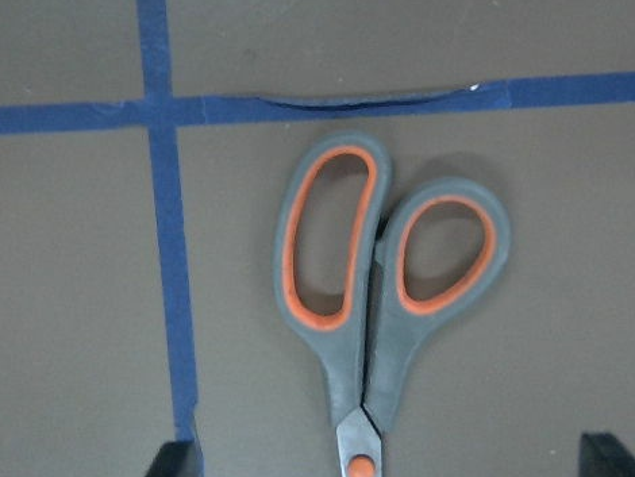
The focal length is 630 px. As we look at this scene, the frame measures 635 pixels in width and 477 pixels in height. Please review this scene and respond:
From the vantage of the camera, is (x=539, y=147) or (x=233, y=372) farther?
(x=233, y=372)

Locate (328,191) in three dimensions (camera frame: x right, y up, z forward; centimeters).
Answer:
(0.4, 1.6, 21.6)

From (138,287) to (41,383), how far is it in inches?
2.12

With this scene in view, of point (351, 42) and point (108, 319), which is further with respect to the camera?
point (108, 319)

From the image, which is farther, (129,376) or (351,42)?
(129,376)

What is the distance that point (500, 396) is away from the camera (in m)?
0.225

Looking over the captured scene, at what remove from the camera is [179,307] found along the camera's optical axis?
22.8 centimetres

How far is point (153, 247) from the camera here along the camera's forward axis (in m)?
0.225

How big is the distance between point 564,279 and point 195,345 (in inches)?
5.23

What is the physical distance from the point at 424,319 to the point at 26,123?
154 mm

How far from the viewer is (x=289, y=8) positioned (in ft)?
0.678

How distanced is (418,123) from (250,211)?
0.065 meters

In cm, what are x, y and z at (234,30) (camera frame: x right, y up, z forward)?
(-2.8, 7.0, 20.9)

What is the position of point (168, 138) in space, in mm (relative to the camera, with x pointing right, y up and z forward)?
(-51, 35, 218)

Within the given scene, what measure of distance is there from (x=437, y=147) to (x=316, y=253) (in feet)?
0.181

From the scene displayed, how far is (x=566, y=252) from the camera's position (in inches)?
8.41

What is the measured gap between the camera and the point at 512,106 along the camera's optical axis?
8.12 inches

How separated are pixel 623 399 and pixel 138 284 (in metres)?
0.178

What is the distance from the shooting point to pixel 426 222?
21.4 centimetres

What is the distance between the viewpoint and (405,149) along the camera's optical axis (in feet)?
0.696

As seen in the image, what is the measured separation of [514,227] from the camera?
21.4cm
